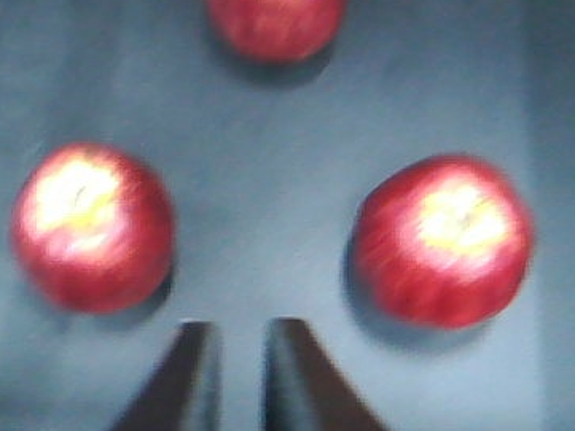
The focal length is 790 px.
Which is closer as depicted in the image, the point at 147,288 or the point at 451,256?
the point at 451,256

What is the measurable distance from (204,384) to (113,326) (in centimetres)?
29.0

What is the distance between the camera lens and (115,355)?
14.84 inches

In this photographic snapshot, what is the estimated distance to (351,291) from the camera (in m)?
0.383

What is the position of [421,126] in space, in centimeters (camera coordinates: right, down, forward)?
(6.7, -4.5, 40.3)

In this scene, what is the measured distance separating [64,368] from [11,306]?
4.1 centimetres

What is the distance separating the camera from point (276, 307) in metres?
0.382

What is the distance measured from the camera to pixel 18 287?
1.263ft

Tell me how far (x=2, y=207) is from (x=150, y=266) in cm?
10.8

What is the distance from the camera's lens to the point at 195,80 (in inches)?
16.22

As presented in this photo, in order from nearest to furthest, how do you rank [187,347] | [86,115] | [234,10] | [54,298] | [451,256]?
[187,347], [451,256], [54,298], [234,10], [86,115]

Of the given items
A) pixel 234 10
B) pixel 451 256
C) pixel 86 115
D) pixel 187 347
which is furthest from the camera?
pixel 86 115

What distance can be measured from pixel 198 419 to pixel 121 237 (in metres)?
0.236

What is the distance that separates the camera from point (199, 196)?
0.396m

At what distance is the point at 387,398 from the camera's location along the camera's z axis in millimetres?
371

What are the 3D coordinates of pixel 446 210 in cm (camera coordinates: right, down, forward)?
(6.0, -0.2, 30.5)

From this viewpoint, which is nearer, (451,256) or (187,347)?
(187,347)

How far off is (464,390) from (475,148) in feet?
0.384

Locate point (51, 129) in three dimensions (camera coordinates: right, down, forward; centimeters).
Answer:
(-12.3, -4.5, 40.5)

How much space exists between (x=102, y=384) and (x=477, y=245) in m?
0.186

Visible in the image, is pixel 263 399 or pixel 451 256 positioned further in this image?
pixel 451 256

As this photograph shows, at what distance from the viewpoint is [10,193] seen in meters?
0.397

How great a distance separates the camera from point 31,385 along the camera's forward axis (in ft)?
1.224
